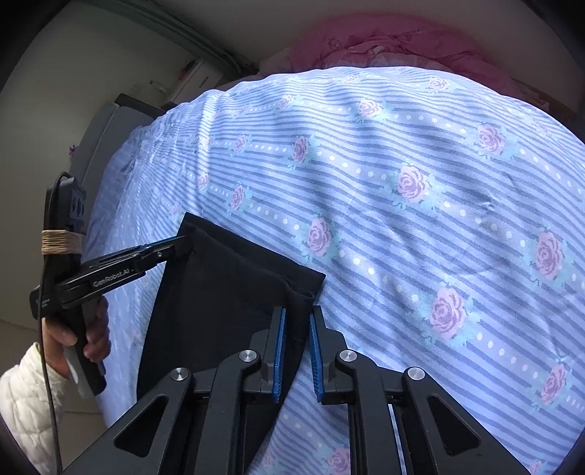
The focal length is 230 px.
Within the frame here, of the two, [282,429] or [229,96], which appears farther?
[229,96]

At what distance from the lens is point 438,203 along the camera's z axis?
0.319ft

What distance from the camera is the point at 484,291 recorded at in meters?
0.075

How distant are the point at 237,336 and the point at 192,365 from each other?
0.067 metres

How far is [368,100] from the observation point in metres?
0.140

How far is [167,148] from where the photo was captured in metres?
0.382

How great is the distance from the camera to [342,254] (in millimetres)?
122

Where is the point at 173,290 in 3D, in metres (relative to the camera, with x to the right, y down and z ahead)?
(-0.125, 0.041, 0.206)

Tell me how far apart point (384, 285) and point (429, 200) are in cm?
5.0

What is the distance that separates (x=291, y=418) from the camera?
109mm

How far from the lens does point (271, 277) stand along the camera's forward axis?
14.1 cm

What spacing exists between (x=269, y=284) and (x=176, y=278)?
0.126m

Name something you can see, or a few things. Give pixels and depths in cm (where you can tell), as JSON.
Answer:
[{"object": "pink quilt", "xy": [384, 40]}, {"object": "pants", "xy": [227, 292], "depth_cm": 16.3}, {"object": "grey cabinet", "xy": [99, 139]}]

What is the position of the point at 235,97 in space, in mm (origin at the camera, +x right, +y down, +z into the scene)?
(-88, -224, 267)

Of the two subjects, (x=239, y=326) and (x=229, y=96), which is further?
(x=229, y=96)

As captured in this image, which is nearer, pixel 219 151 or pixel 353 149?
pixel 353 149

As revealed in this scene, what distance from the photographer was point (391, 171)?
11.5 cm

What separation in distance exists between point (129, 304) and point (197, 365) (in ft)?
0.839
